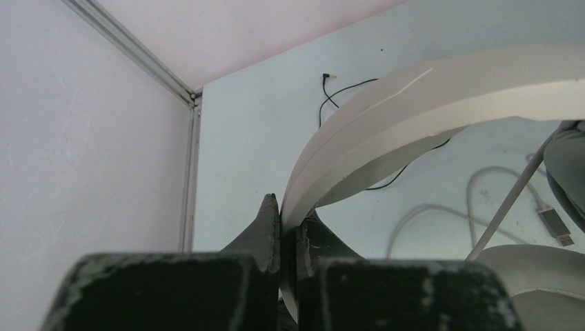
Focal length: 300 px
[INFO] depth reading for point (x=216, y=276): 3.5 cm
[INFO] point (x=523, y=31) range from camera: 48.8 cm
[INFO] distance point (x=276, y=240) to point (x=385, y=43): 59.1 cm
